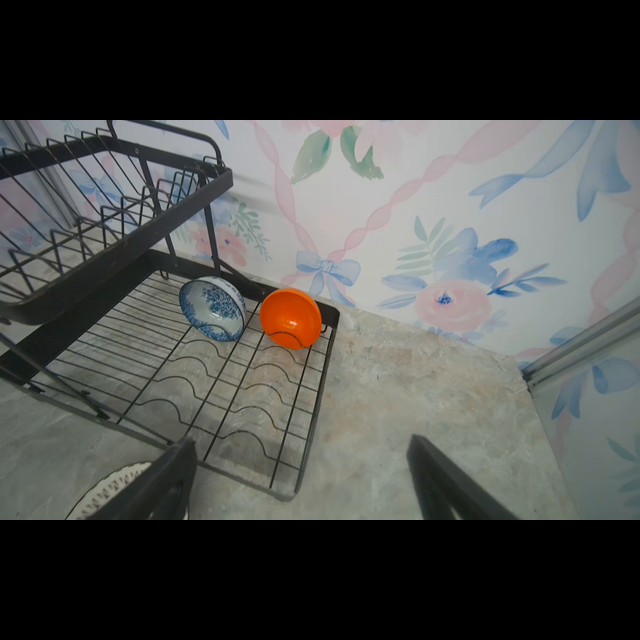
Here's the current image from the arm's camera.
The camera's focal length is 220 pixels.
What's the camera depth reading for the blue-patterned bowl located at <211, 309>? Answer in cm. 42.1
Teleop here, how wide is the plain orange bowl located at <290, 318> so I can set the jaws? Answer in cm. 11.3
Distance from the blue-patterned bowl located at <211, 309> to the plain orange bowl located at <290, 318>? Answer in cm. 14.9
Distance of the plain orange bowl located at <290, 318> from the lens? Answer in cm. 41.3
